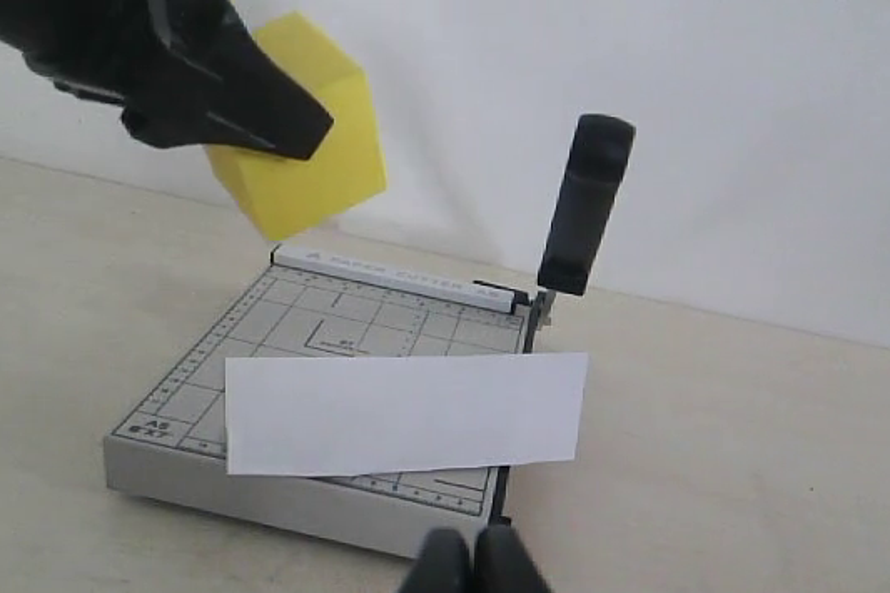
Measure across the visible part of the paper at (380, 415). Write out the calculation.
Actual size ≈ 17.9 cm
Edge pixels: (226, 418), (580, 413)
Size in the image = √((580 - 226)² + (418 - 413)²) = 354 px
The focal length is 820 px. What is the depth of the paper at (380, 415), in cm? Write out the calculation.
Depth = focal length · actual size / size in the image = 820 · 17.9 / 354 = 41.5 cm
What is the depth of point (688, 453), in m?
0.496
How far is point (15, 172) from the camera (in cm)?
70.8
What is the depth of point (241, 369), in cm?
43.1
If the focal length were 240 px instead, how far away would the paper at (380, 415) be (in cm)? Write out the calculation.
Depth = focal length · actual size / size in the image = 240 · 17.9 / 354 = 12.1 cm
